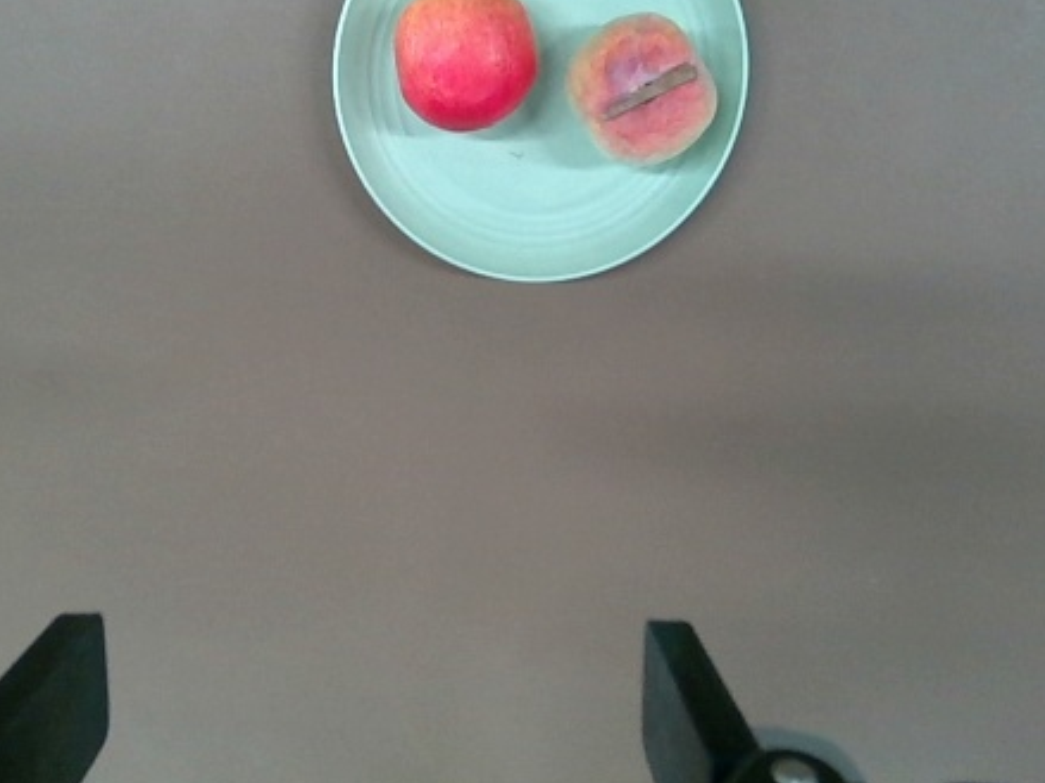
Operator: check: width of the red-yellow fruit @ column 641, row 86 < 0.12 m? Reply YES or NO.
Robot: YES
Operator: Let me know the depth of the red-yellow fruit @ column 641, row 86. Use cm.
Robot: The red-yellow fruit @ column 641, row 86 sits about 46.5 cm away.
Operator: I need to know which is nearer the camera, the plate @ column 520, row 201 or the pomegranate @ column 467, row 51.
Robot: Pretty sure it's the pomegranate.
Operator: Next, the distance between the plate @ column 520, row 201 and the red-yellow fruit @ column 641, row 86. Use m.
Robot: Close to 0.105 m.
